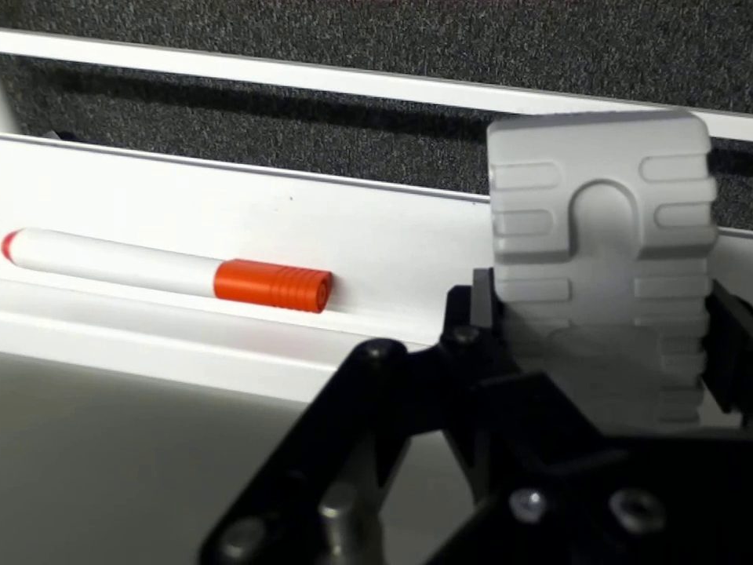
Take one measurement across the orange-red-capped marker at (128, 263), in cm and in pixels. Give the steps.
Actual size ≈ 13.7 cm
Edges: (2, 245), (329, 293)
Size in pixels = √((329 - 2)² + (293 - 245)²) = 331 px
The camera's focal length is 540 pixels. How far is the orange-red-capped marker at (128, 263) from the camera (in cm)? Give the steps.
Depth = focal length · actual size / size in pixels = 540 · 13.7 / 331 = 22.4 cm
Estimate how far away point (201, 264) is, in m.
0.217
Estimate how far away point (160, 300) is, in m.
0.231
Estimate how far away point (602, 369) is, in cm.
15.7
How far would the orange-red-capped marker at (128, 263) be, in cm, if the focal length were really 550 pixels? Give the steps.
Depth = focal length · actual size / size in pixels = 550 · 13.7 / 331 = 22.8 cm
